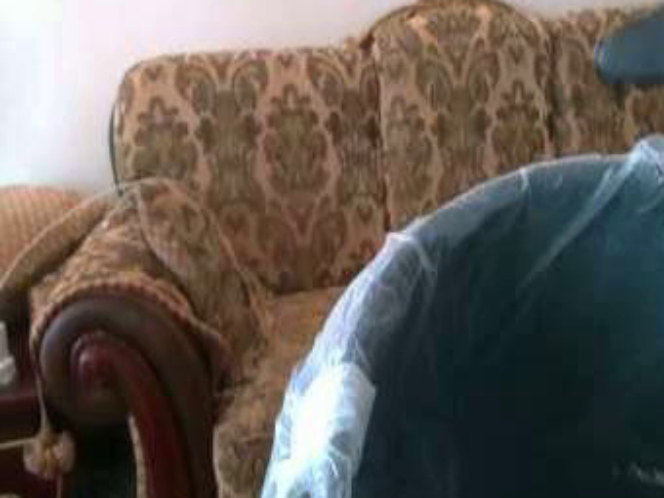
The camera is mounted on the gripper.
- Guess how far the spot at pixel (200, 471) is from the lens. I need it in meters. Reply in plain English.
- The spot at pixel (200, 471) sits 1.266 m from the camera.
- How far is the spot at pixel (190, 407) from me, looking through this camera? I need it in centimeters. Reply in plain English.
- The estimated depth of the spot at pixel (190, 407) from the camera is 125.3 cm.
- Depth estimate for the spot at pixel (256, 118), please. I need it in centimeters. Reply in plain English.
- The spot at pixel (256, 118) lies at roughly 178.4 cm from the camera.
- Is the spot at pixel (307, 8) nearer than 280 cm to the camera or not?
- yes
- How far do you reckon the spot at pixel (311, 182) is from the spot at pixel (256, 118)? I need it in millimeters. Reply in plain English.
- distance from the spot at pixel (311, 182) to the spot at pixel (256, 118) is roughly 203 mm
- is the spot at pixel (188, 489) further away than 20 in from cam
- yes
